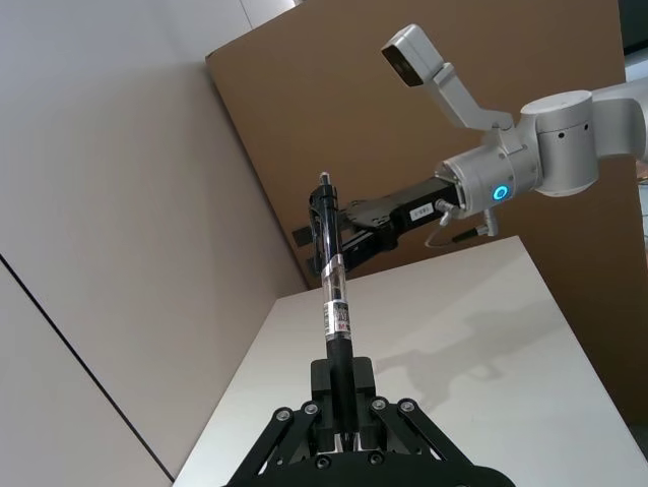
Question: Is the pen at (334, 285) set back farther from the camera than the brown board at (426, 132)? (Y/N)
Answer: N

